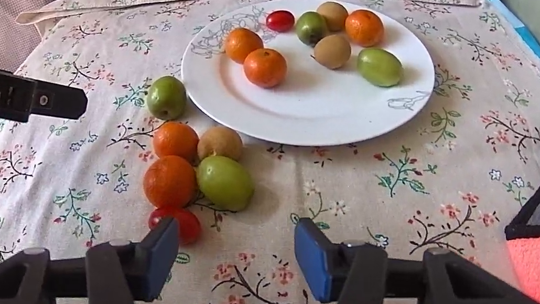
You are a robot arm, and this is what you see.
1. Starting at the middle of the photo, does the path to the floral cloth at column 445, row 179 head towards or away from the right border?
towards
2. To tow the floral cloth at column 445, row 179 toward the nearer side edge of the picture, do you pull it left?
no
